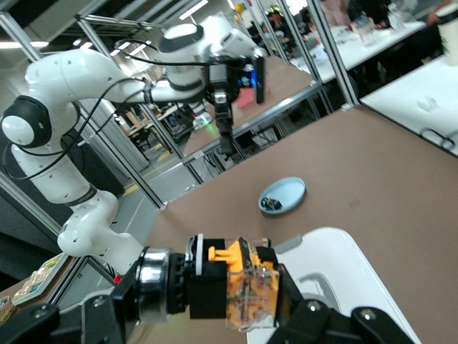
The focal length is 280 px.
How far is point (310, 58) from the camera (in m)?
2.052
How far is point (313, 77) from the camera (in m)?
2.060
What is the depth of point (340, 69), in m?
1.331
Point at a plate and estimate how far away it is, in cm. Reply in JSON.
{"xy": [288, 190], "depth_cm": 103.2}
